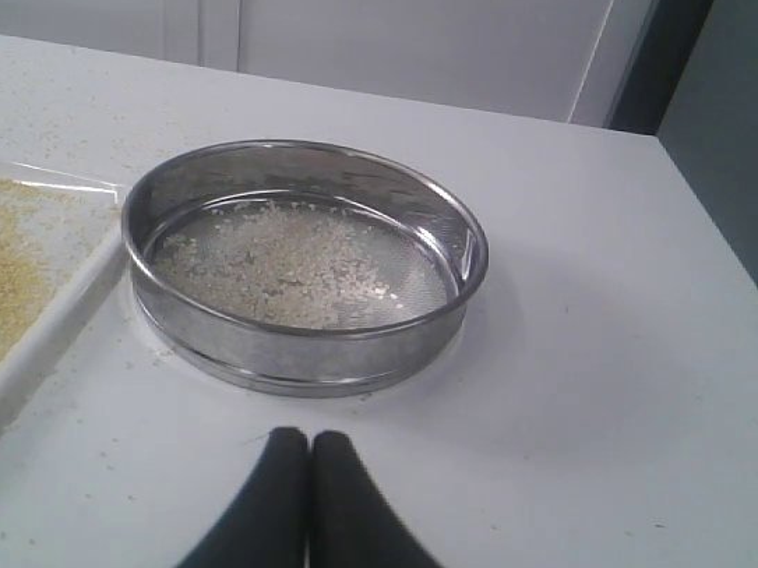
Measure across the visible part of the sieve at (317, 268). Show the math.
True size: about 18.5 cm
Edges: (131, 268), (486, 268)
Size in the image = 486 - 131 = 355 px
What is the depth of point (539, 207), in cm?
53.1
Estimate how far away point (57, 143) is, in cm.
54.6
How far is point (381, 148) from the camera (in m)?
0.59
